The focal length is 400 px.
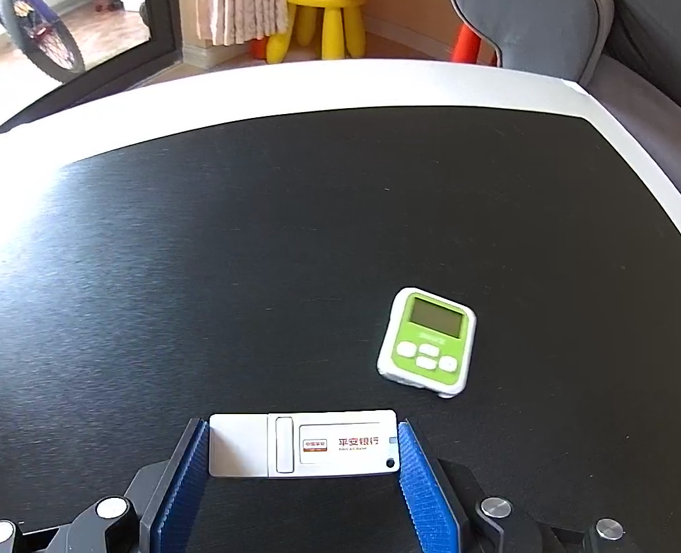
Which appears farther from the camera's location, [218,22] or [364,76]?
[218,22]

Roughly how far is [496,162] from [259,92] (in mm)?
193

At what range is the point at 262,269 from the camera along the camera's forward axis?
0.657 ft

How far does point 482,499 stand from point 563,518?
11.6 cm

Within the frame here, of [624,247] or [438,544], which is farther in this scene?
[624,247]

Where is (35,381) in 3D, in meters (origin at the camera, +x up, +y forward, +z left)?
(-0.046, 0.150, 0.147)

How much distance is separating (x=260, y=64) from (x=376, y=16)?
52.6cm

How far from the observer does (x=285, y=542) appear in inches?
5.06

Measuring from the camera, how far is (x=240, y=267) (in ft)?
0.655

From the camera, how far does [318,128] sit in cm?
27.6

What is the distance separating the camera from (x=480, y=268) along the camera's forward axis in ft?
0.717

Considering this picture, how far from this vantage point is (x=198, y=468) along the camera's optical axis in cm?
9.4

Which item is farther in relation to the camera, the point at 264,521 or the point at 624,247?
the point at 624,247

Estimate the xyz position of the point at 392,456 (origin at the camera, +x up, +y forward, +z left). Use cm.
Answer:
(-5.2, 11.0, -1.6)

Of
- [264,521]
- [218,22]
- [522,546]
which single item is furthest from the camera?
[218,22]

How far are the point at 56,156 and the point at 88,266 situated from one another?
5.22 inches

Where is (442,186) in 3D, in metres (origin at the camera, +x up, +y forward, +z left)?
(0.060, 0.255, -0.067)

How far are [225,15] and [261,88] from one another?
0.939 m

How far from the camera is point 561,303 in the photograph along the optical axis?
213 millimetres

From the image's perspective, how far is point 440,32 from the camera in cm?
128.7

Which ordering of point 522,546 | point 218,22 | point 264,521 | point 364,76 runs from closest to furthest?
point 522,546
point 264,521
point 364,76
point 218,22

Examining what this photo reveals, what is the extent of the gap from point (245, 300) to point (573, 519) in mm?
194

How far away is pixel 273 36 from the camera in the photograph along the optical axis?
3.758 feet
